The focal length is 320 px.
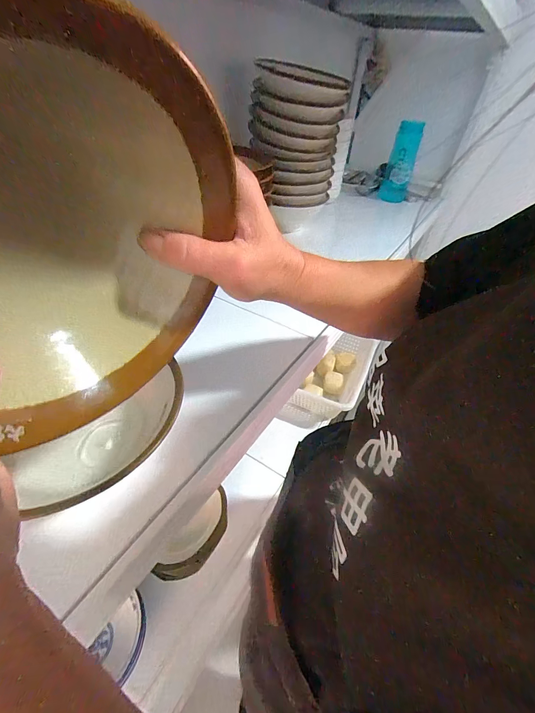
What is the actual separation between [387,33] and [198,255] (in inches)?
47.42

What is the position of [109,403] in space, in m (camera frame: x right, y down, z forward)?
(-0.101, 0.030, 0.204)

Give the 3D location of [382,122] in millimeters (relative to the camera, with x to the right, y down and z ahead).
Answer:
(410, -834, 1134)

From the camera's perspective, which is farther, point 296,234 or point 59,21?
point 296,234

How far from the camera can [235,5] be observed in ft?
2.252

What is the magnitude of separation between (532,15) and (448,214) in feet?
1.653

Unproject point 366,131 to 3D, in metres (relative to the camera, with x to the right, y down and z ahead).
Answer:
(0.352, -0.803, 1.139)

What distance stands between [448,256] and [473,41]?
1.189 meters

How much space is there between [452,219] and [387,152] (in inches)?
15.22

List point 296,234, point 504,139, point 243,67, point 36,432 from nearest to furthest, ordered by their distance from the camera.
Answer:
point 36,432 < point 243,67 < point 296,234 < point 504,139

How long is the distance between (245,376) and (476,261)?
264 mm

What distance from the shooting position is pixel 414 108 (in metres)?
1.134

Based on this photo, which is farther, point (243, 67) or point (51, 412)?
point (243, 67)

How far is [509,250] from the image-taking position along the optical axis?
0.844ft

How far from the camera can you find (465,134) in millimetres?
970

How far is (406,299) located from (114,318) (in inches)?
10.58

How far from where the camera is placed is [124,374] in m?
0.211

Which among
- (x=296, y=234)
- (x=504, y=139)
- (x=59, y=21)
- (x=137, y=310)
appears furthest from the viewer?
(x=504, y=139)

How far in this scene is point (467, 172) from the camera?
3.375 feet

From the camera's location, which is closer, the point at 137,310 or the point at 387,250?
the point at 137,310

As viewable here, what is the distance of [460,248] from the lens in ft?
0.942

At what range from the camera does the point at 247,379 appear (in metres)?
0.395

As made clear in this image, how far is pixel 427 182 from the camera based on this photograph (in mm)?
1017
